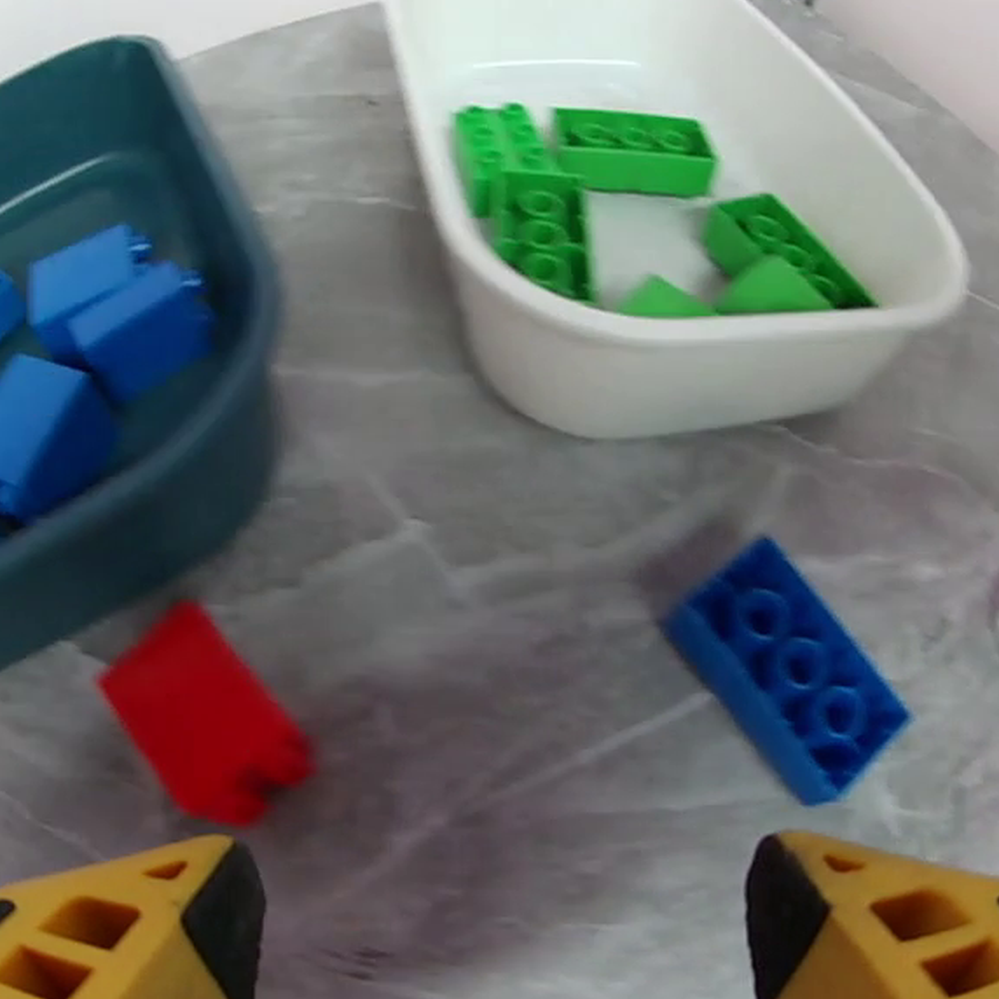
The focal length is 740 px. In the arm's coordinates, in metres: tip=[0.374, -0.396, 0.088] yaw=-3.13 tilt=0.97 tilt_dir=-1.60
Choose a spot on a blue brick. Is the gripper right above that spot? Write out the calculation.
Blue brick: at (758, 636)
Where the gripper would land: (492, 873)
Gap right in the image ≈ 0.063 m
Gap up in the image ≈ 0.053 m
Image right, in the arm's axes = (cos(yaw), sin(yaw)) = (cos(-3.13), sin(-3.13)) = (-1.000, -0.012)
Image up, in the arm's axes = (-sin(yaw), cos(yaw)) = (0.012, -1.000)
Move = gap right × image right + gap up × image up = 0.063 × (-1.000, -0.012) + 0.053 × (0.012, -1.000) = (-0.062, -0.054) m
New position = tip + move = (0.374, -0.396) + (-0.062, -0.054) = (0.312, -0.450) m
Distance to move = √((-0.062)² + (-0.054)²) = 0.082 m
Lined up (within 0.02 m)? 0.082 ≥ 0.02, so no
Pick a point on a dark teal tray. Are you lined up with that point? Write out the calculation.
Dark teal tray: at (89, 142)
Where the gripper would land: (492, 873)
Gap right in the image ≈ -0.185 m
Gap up in the image ≈ 0.264 m
Image right, in the arm's axes = (cos(yaw), sin(yaw)) = (cos(-3.13), sin(-3.13)) = (-1.000, -0.012)
Image up, in the arm's axes = (-sin(yaw), cos(yaw)) = (0.012, -1.000)
Move = gap right × image right + gap up × image up = -0.185 × (-1.000, -0.012) + 0.264 × (0.012, -1.000) = (0.188, -0.262) m
New position = tip + move = (0.374, -0.396) + (0.188, -0.262) = (0.562, -0.658) m
Distance to move = √(0.188² + (-0.262)²) = 0.322 m
Lined up (within 0.02 m)? 0.322 ≥ 0.02, so no
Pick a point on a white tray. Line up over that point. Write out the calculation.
White tray: at (619, 39)
Where the gripper would land: (492, 873)
Gap right in the image ≈ 0.055 m
Gap up in the image ≈ 0.346 m
Image right, in the arm's axes = (cos(yaw), sin(yaw)) = (cos(-3.13), sin(-3.13)) = (-1.000, -0.012)
Image up, in the arm's axes = (-sin(yaw), cos(yaw)) = (0.012, -1.000)
Move = gap right × image right + gap up × image up = 0.055 × (-1.000, -0.012) + 0.346 × (0.012, -1.000) = (-0.051, -0.347) m
New position = tip + move = (0.374, -0.396) + (-0.051, -0.347) = (0.323, -0.743) m
Distance to move = √((-0.051)² + (-0.347)²) = 0.351 m
Lined up to begin with (within 0.02 m)? 0.351 ≥ 0.02, so no
